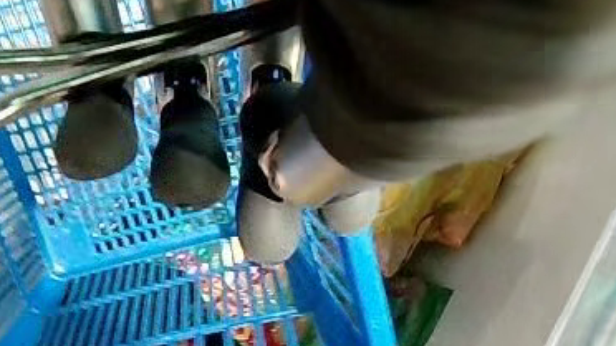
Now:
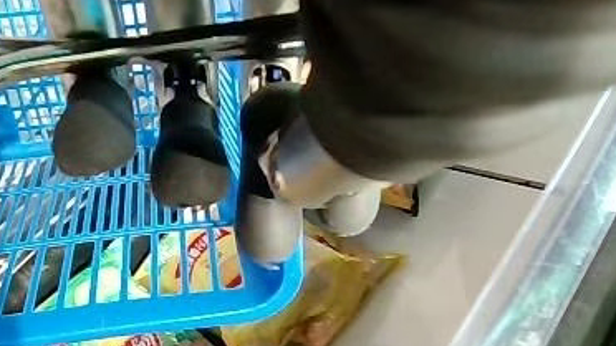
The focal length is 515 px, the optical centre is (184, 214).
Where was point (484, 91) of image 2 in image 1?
on the gripper
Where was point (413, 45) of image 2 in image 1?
on the gripper
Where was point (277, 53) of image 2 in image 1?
on the gripper
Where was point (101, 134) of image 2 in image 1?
moved
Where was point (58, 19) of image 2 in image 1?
on the gripper
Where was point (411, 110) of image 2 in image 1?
on the gripper
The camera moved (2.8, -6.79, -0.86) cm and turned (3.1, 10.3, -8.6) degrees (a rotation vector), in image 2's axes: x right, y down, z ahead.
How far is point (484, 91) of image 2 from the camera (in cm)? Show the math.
In image 1: it moves with the camera, so can't triangulate
Depth by eye ≈ 6.2 cm
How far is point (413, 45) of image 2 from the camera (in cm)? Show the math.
In image 1: it moves with the camera, so can't triangulate
Depth by eye ≈ 6.0 cm
